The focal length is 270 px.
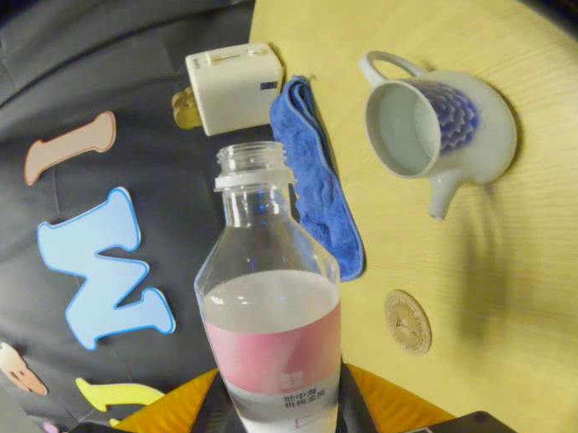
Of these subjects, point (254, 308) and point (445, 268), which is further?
point (445, 268)

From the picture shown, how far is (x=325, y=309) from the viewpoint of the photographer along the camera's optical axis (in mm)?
95

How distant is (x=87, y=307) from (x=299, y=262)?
2.175 feet

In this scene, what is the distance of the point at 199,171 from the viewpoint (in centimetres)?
58.7

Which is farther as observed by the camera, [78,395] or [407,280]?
[78,395]

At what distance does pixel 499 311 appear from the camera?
0.160 metres

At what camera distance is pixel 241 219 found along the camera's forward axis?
10.3 cm

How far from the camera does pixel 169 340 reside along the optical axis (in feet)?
1.704

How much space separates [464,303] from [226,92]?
496 mm

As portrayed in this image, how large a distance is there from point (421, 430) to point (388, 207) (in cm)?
27.1

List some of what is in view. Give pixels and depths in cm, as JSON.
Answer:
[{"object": "bottle", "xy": [274, 317], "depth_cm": 8.7}]

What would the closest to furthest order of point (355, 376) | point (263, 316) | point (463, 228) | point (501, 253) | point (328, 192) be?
point (263, 316)
point (355, 376)
point (501, 253)
point (463, 228)
point (328, 192)

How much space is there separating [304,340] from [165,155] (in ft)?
1.986

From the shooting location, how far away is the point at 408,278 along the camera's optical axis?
0.294 meters

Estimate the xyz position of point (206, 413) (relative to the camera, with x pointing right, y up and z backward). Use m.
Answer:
(-0.034, -0.091, -0.078)

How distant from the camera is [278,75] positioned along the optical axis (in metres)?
0.423

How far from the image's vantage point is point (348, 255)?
0.399 metres

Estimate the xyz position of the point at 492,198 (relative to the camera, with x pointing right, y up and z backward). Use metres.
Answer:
(0.149, 0.023, -0.156)
